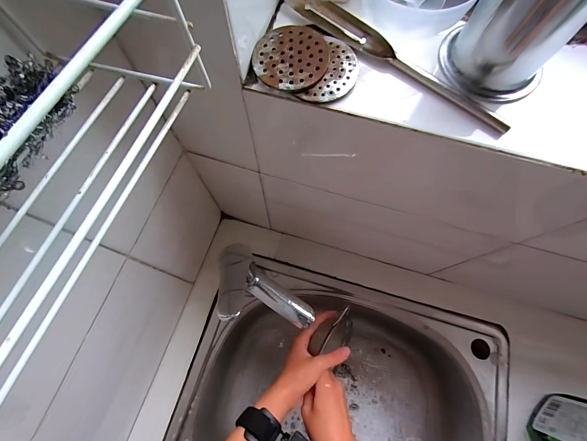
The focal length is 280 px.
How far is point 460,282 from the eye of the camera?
584mm

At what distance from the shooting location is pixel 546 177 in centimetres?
49.6

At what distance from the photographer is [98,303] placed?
0.27 m

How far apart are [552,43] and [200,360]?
53.7 cm

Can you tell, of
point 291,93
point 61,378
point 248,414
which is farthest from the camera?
point 248,414

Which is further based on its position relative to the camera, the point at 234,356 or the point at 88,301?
the point at 234,356

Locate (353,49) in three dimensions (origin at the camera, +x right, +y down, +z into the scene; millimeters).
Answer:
(45, -130, 213)

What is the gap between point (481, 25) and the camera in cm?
19.1

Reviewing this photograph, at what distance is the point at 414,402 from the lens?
55.4 centimetres

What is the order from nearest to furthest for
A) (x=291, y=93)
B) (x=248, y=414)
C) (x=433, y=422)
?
1. (x=291, y=93)
2. (x=248, y=414)
3. (x=433, y=422)

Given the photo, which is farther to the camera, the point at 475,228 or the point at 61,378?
the point at 475,228

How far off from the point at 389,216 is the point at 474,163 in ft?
0.61

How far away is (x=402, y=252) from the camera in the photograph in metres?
0.54

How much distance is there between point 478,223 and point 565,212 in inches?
5.12

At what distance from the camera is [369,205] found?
0.60 meters

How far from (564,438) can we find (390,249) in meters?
0.33

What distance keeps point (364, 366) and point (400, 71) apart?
55.5cm

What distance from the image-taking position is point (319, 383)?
372mm

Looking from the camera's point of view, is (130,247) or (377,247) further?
(377,247)

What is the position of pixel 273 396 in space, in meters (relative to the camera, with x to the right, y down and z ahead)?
(-0.025, 0.222, 0.354)

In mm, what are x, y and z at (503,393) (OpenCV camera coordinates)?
(329, 270, 437)

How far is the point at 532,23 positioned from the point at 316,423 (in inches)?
16.98

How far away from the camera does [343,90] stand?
0.678 feet
